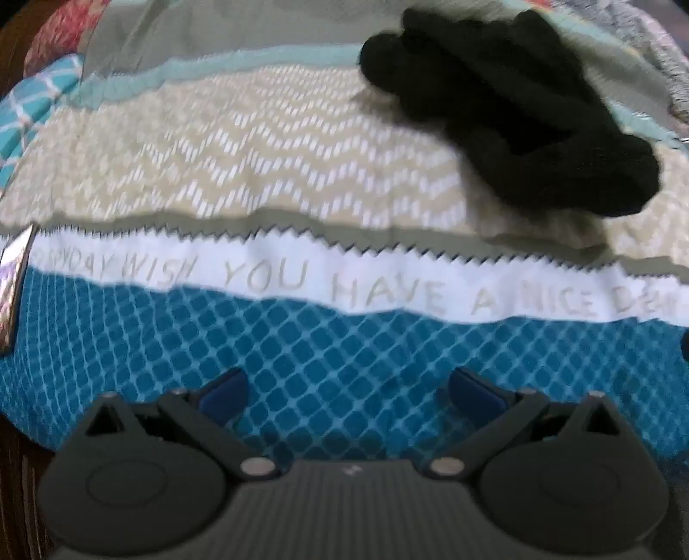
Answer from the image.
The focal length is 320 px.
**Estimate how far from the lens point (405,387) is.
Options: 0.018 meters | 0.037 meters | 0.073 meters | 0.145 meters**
0.145 meters

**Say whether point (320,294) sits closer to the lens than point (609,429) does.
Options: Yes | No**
No

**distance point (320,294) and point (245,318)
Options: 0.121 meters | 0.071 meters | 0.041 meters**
0.041 meters

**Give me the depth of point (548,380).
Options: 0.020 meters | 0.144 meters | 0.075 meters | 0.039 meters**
0.144 meters

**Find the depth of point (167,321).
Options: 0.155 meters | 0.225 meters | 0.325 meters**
0.155 meters

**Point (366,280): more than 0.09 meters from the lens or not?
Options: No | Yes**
Yes

